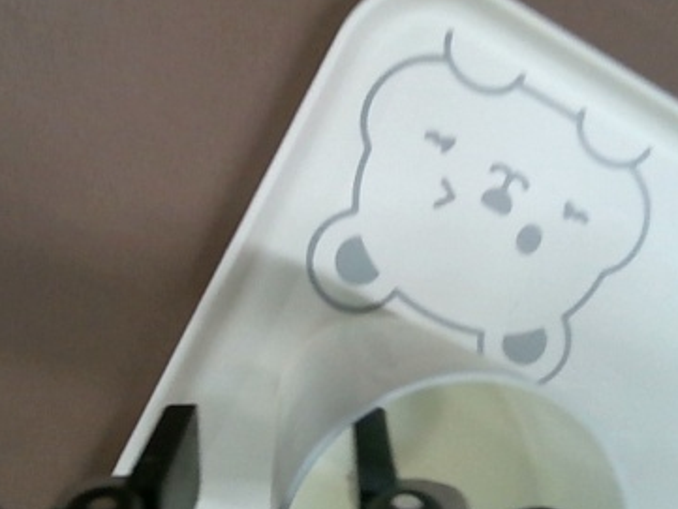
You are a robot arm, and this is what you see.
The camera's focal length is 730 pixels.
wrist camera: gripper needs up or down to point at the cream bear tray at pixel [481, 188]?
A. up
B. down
A

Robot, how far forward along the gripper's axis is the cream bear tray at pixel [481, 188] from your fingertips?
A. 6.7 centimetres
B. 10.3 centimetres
A

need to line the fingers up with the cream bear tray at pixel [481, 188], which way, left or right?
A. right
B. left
A

